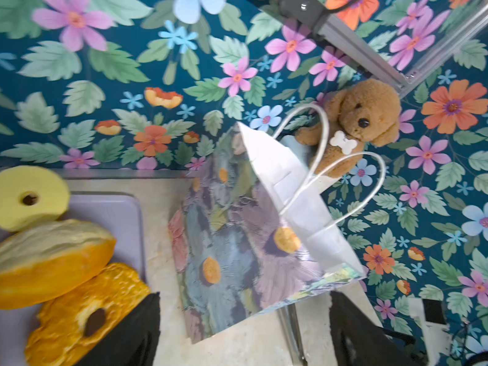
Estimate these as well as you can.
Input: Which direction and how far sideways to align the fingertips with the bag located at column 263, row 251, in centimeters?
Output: 1.6 to the right
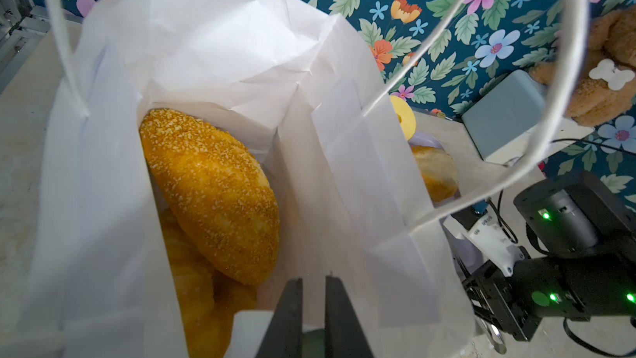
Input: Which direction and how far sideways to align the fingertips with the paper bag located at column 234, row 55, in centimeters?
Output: 5.8 to the left
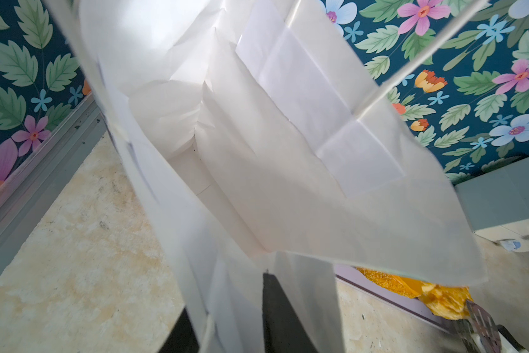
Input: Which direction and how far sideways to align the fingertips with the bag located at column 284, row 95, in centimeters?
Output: 2.8 to the right
